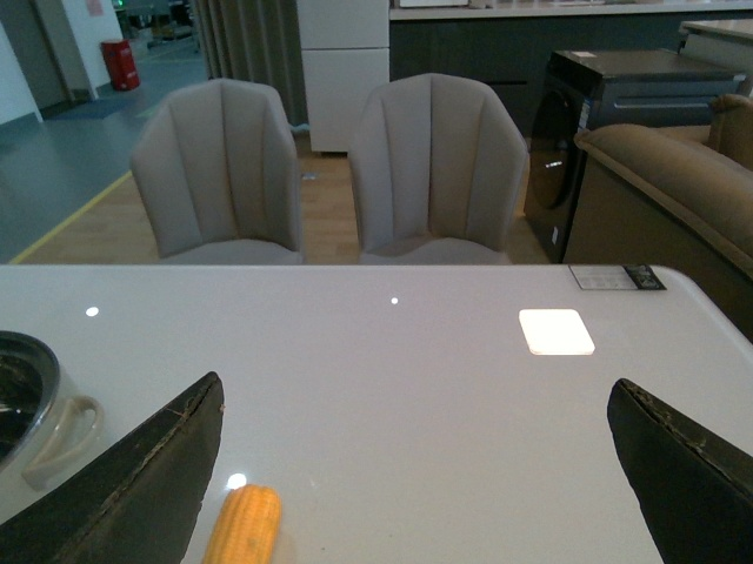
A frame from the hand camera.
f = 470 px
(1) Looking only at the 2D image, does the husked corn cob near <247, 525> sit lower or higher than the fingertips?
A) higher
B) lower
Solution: B) lower
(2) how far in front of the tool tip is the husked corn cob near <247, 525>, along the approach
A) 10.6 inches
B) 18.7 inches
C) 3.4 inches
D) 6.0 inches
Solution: D) 6.0 inches
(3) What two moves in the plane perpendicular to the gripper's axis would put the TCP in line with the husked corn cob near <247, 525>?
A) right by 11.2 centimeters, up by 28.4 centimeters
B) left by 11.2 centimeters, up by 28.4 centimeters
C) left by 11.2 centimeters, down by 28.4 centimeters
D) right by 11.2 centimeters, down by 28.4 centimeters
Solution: C) left by 11.2 centimeters, down by 28.4 centimeters
